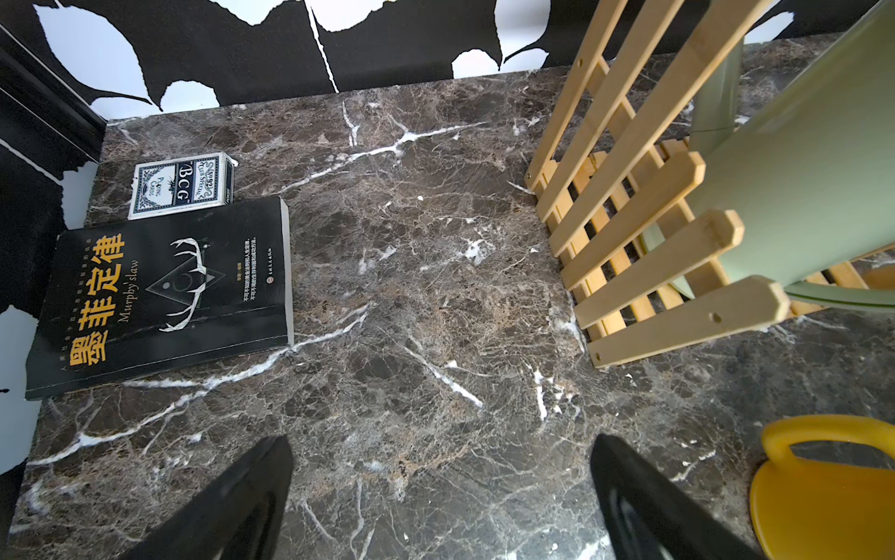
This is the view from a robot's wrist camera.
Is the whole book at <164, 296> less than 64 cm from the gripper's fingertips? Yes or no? Yes
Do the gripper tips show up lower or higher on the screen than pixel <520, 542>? Higher
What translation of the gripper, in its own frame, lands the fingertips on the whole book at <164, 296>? Left: 25.2 cm, down: 6.0 cm, forward: 18.4 cm
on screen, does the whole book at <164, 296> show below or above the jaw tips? Above
